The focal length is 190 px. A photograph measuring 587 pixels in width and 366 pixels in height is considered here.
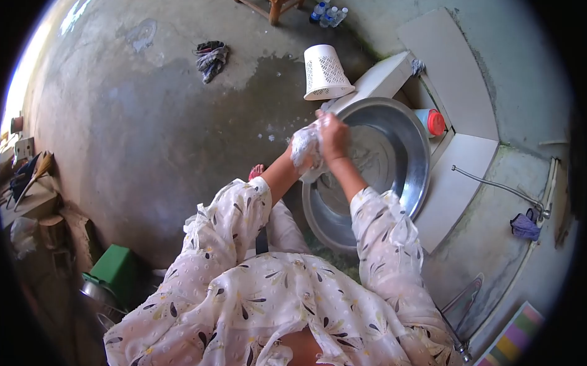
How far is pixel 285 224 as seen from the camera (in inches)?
30.74

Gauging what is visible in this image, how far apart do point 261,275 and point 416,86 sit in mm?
1229

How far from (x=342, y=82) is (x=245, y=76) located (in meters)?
0.570

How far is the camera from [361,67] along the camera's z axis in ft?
3.642

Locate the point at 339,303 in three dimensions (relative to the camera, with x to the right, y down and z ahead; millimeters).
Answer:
(63, 165, 217)

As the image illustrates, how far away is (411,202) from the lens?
844 mm

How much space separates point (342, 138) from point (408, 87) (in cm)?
94.1

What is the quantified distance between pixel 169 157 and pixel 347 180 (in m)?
1.155

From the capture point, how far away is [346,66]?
1.098 m

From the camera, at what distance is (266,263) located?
0.924 ft

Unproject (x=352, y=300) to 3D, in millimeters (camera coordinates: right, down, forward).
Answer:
(90, 181, 243)

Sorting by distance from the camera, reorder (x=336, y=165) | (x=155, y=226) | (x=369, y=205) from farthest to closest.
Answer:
1. (x=155, y=226)
2. (x=336, y=165)
3. (x=369, y=205)

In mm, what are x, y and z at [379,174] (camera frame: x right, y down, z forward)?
(435, -41, 899)

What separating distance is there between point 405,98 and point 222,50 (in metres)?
1.183

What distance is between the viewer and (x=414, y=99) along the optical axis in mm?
958

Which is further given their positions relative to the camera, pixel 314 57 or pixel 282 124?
pixel 282 124

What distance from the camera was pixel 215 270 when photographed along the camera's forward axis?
0.228 meters

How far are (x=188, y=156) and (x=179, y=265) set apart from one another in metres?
1.061

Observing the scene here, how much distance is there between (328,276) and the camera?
0.276 metres

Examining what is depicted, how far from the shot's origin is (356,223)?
0.359 metres

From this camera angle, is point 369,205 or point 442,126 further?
point 442,126

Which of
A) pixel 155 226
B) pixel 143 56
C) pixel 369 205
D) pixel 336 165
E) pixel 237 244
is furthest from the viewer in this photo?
pixel 155 226
